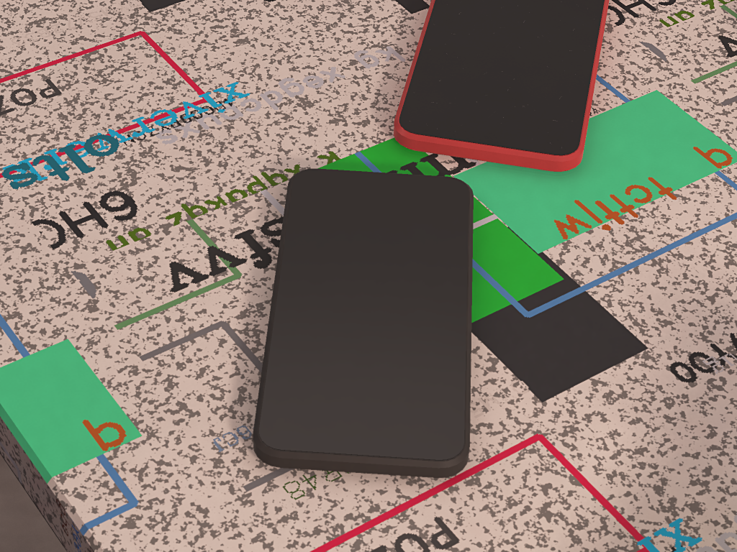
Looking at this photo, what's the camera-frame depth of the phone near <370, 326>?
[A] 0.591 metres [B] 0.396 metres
A
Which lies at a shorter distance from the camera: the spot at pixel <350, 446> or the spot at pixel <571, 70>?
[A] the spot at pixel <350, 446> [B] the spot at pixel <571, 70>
A
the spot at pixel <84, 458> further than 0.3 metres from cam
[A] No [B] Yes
B
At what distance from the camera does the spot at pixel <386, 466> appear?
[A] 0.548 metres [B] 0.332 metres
A
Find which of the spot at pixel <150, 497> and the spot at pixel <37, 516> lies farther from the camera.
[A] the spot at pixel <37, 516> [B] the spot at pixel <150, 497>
A
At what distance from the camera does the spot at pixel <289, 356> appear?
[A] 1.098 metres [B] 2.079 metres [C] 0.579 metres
C
